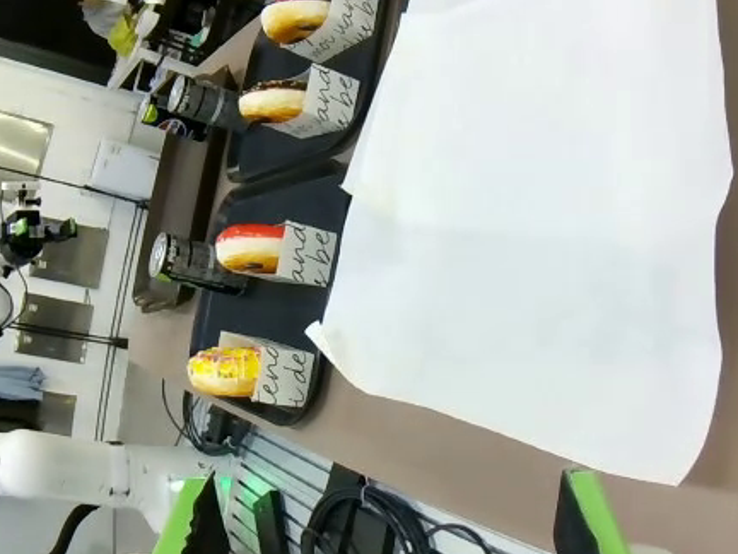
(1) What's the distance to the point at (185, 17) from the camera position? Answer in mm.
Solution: Depth: 2451 millimeters.
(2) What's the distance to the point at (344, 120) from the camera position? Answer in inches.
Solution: I'd say 23.1 inches.
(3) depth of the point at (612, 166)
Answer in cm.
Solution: Roughly 33.6 centimeters.
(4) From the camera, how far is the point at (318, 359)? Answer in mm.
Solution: Maybe 563 millimeters.
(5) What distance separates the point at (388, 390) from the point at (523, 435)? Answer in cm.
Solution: The distance is about 11.0 centimeters.
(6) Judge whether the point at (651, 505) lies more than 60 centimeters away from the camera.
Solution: no
